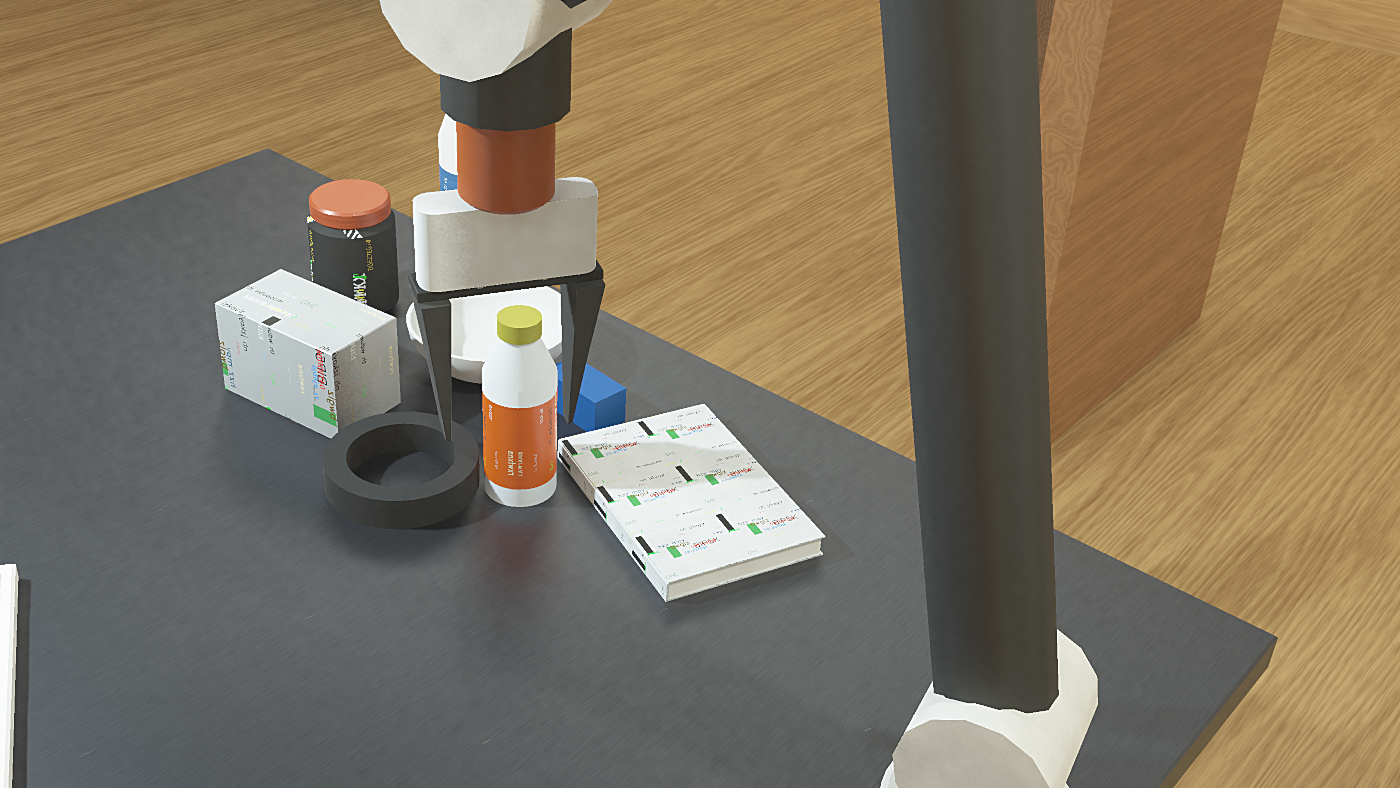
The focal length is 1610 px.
the box located at (308,352) grip opening - 98 mm.
distance from camera to the roll of tape - 1083 mm.
the roll of tape physical width - 104 mm.
the box located at (308,352) real-world length - 144 mm.
